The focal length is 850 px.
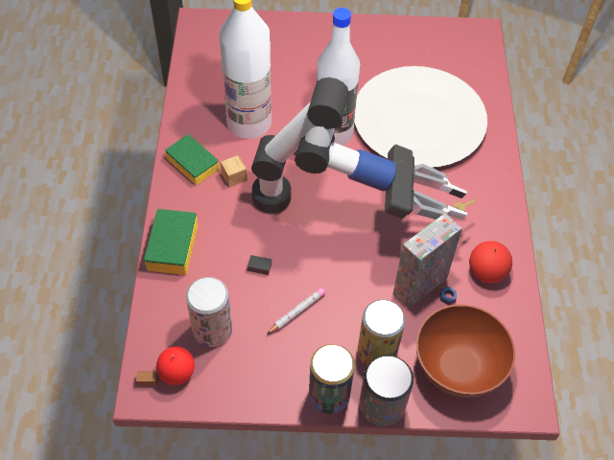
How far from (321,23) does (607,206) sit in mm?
1129

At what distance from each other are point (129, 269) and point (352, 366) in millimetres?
1211

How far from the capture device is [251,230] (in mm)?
1536

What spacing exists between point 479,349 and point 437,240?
207 mm

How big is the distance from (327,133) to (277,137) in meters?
0.110

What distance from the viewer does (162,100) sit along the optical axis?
268.2 cm

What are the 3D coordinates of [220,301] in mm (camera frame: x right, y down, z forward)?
(-134, 110, 1315)

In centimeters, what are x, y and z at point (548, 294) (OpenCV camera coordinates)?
(65.6, 17.6, 231.6)

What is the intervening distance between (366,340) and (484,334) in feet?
0.695

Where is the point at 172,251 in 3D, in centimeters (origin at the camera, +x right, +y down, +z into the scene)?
(-23.1, 3.7, 146.4)

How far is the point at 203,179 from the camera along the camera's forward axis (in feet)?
5.229

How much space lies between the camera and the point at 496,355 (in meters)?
1.382

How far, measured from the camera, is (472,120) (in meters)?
1.676

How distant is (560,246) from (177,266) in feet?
4.369

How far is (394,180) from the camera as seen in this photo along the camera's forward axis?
1404mm

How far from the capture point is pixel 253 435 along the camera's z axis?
6.820 feet

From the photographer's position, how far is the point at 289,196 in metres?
1.546

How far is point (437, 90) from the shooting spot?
5.662 ft
